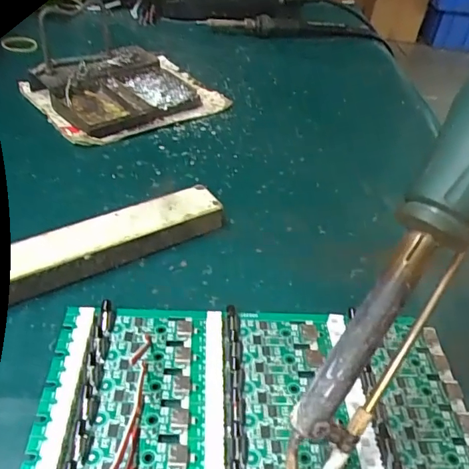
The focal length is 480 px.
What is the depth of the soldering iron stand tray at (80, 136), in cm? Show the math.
Edge pixels: (18, 82), (231, 105)
Physical size ≈ 18.8 cm
Size in pixels = √((231 - 18)² + (105 - 82)²) = 214 px
Depth = focal length · physical size / size in pixels = 480 · 18.8 / 214 = 42.2 cm
